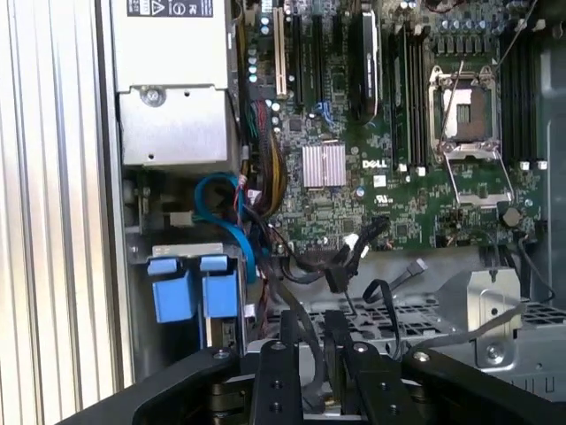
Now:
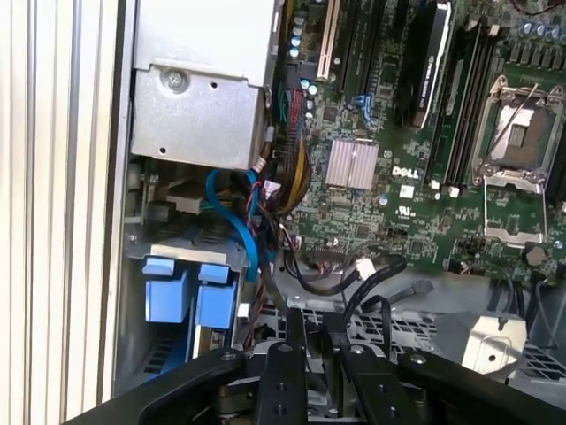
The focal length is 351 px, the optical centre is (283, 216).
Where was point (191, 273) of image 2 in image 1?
[193, 269]
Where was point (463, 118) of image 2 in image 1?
[412, 107]
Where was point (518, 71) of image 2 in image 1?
[448, 60]
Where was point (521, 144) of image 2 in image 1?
[469, 120]
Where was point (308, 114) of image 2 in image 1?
[276, 128]
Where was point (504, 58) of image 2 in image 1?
[433, 52]
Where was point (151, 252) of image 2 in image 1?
[153, 255]
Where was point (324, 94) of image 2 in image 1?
[286, 109]
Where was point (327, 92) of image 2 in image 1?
[289, 107]
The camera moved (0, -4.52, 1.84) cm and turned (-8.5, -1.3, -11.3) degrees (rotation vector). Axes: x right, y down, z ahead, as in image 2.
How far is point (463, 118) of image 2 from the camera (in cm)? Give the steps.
Same point in image 1: (412, 107)
Lens distortion: small
Corrected for the turn = (412, 107) rotated by (8.5, 1.3, 11.3) degrees = (454, 77)
Disparity in y = 77 - 118 = -41 px
Pixels from centre = 77 - 216 = -139 px
Depth = (focal length * move down - pixels from centre * move ahead) / disparity = (351 * (-4.52) - (-139) * 1.84) / (-41) = (-1586.52 - (-255.76)) / (-41) = -1330.76 / (-41) = 32.5 cm
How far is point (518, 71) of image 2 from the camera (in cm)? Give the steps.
Same point in image 1: (448, 60)
Lens distortion: small
Corrected for the turn = (448, 60) rotated by (8.5, 1.3, 11.3) degrees = (506, 31)
Disparity in y = 31 - 71 = -40 px
Pixels from centre = 31 - 216 = -185 px
Depth = (focal length * move down - pixels from centre * move ahead) / disparity = (351 * (-4.52) - (-185) * 1.84) / (-40) = (-1586.52 - (-340.4)) / (-40) = -1246.12 / (-40) = 31.2 cm
